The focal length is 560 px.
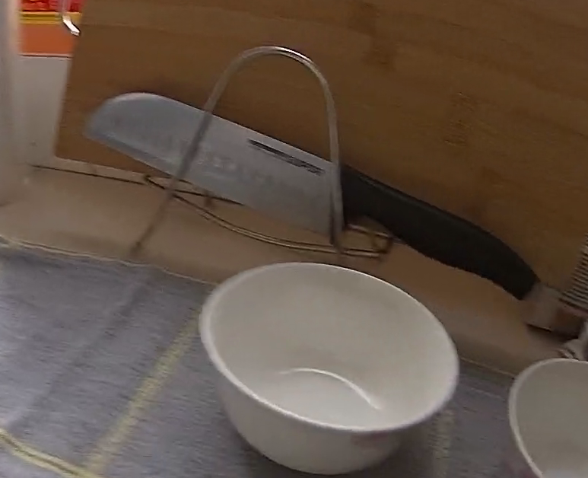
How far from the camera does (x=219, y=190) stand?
35.7 centimetres

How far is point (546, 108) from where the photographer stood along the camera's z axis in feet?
1.035

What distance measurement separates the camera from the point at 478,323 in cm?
36.8

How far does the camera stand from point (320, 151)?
336 millimetres

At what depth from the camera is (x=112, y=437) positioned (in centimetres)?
23.9

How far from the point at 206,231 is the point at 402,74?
0.602ft

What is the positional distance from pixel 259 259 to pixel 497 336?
171 millimetres

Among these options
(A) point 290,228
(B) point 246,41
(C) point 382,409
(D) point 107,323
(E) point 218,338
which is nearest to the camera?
(E) point 218,338

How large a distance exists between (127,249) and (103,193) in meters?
0.100

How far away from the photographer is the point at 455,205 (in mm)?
333

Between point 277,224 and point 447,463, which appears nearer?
point 447,463

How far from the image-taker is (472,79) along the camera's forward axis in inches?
12.67

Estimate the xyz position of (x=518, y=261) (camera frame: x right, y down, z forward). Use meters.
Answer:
(0.131, 0.009, 0.312)

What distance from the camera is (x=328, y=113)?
1.094 feet

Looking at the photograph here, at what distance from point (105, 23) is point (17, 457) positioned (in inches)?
11.21

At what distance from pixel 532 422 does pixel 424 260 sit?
195 mm

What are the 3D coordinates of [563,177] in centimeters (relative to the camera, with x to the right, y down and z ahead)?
(16.4, -4.4, 31.9)

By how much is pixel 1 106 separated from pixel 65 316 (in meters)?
0.199

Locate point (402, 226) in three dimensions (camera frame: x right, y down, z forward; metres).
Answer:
(0.062, -0.008, 0.322)

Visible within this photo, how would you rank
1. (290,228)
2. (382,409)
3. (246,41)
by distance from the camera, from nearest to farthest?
1. (382,409)
2. (246,41)
3. (290,228)

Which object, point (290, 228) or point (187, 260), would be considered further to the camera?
point (290, 228)

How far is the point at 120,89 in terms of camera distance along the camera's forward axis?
0.362 meters

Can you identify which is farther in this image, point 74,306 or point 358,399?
point 74,306
